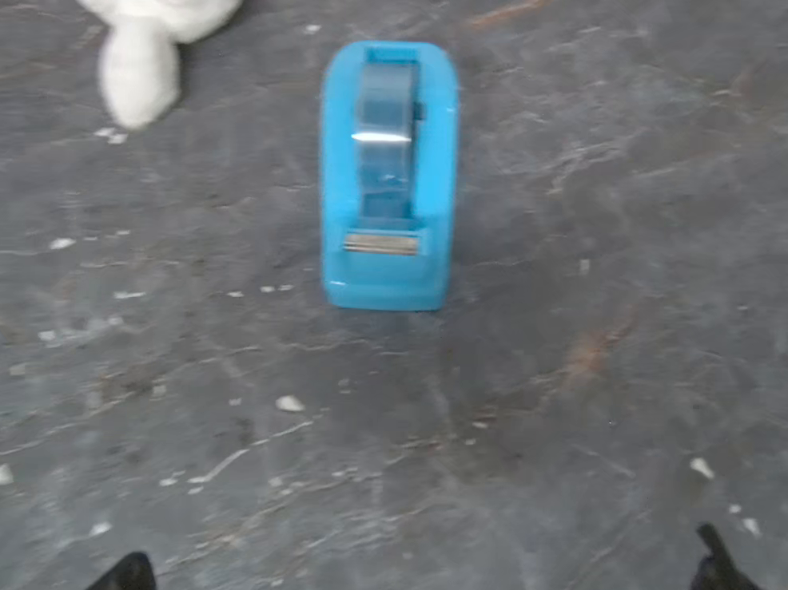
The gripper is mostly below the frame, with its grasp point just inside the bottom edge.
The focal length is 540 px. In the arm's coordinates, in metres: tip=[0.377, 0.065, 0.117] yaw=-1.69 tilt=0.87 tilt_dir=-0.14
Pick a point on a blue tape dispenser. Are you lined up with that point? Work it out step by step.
Blue tape dispenser: pixel (388, 183)
Going straight down, the gripper lands at: (430, 548)
Offset right in the picture ≈ -0.018 m
Offset up in the picture ≈ 0.118 m
Picture right, in the arm's axes = (cos(yaw), sin(yaw)) = (cos(-1.69), sin(-1.69)) = (-0.119, -0.993)
Picture up, in the arm's axes = (-sin(yaw), cos(yaw)) = (0.993, -0.119)
Move = offset right × picture right + offset up × picture up = -0.018 × (-0.119, -0.993) + 0.118 × (0.993, -0.119) = (0.119, 0.004) m
Goal = tip + move = (0.377, 0.065) + (0.119, 0.004) = (0.496, 0.069) m
Distance to move = √(0.119² + 0.004²) = 0.119 m
Lined up (within 0.02 m)? 0.119 ≥ 0.02, so no
